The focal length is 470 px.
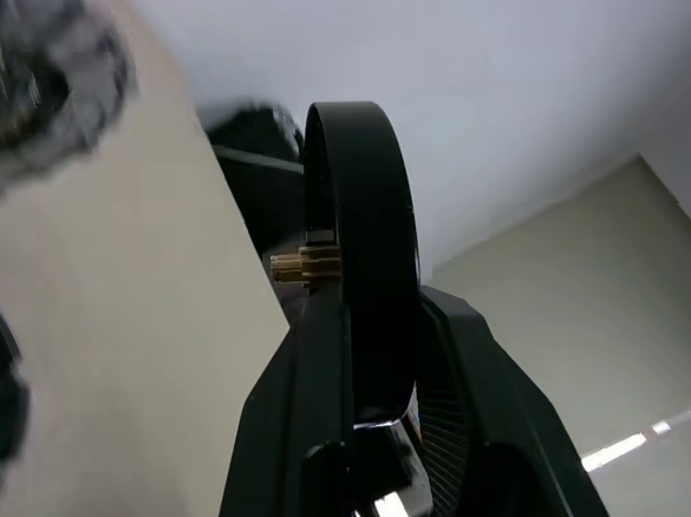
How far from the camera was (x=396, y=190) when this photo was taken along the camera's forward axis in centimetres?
9.1

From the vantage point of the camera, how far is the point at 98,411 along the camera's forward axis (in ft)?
0.708

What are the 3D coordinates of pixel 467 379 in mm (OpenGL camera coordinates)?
(17, -17, -65)

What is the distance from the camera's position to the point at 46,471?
17.3cm

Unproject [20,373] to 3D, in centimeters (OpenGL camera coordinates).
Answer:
(-13.2, -4.7, -18.2)

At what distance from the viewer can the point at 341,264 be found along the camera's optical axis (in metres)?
0.085

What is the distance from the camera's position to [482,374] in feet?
0.214

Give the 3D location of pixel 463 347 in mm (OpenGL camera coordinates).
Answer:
(18, -13, -70)

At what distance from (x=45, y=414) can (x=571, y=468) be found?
0.660ft

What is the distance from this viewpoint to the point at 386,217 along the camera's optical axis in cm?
8.8

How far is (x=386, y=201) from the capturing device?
8.9cm

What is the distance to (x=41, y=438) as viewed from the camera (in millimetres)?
178

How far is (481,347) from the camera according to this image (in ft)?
0.229
